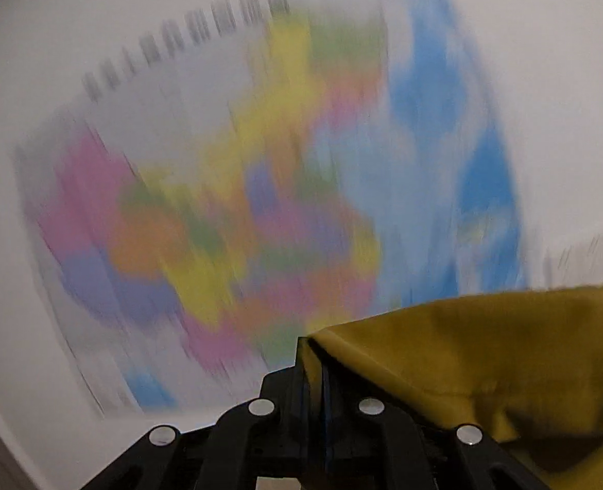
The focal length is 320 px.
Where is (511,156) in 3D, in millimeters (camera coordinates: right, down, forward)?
(313, -137, 383)

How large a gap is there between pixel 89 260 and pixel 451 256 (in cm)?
60.9

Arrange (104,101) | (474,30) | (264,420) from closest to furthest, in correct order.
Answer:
(264,420)
(474,30)
(104,101)

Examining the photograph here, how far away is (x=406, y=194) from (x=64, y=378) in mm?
828

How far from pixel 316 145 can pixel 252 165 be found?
92mm

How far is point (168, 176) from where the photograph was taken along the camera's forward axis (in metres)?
0.440

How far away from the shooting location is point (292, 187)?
42.8 centimetres

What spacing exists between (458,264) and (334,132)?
0.858ft

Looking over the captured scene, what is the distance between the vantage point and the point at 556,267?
40.4 centimetres

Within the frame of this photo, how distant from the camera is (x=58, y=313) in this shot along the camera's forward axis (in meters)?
0.516

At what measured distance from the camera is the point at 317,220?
0.435m

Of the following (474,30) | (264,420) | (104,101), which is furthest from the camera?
(104,101)

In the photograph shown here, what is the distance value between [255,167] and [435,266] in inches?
11.59

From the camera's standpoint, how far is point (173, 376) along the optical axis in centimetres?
51.2

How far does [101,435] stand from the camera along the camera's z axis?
578 mm

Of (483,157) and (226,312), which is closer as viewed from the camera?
(483,157)

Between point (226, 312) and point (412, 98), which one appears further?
point (226, 312)

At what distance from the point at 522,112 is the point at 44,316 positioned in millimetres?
1001

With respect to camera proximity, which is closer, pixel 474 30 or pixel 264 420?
pixel 264 420

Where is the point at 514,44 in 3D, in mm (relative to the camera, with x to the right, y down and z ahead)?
(331, -324, 338)

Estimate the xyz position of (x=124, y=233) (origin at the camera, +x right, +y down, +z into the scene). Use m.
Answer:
(-0.293, -0.023, 0.466)

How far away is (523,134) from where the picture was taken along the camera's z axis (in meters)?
0.372

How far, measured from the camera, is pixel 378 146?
405 millimetres
